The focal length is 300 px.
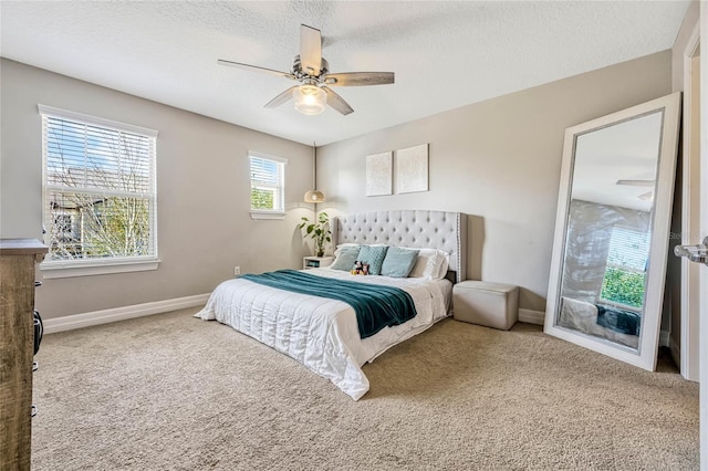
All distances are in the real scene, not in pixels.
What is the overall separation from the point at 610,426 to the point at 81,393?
130 inches

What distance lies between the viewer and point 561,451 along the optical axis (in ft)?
4.91

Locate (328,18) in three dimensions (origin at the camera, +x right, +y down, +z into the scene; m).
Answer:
(-0.19, -1.62, 2.23)

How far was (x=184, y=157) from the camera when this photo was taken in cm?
401

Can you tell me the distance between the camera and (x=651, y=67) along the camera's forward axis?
2729mm

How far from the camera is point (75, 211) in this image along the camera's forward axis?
3.25 meters

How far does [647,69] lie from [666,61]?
12 cm

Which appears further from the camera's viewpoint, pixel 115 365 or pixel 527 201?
pixel 527 201

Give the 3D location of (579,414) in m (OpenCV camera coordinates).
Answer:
(1.34, 1.06, 1.79)

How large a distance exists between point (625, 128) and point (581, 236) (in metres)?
1.01

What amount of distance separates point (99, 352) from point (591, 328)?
14.6ft

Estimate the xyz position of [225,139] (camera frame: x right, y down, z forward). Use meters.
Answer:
(-1.90, -1.41, 4.42)

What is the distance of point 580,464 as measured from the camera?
4.65ft

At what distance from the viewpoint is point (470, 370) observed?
232cm

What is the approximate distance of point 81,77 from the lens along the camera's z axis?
10.4 ft

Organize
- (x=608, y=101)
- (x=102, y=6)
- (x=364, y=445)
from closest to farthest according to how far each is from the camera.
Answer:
(x=364, y=445) < (x=102, y=6) < (x=608, y=101)

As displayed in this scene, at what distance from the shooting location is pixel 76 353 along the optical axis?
263 centimetres

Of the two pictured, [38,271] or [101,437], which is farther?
[38,271]

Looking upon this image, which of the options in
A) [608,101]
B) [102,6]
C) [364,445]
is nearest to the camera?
[364,445]

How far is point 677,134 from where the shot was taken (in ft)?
7.67

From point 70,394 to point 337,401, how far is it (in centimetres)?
180

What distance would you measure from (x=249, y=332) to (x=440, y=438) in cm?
203
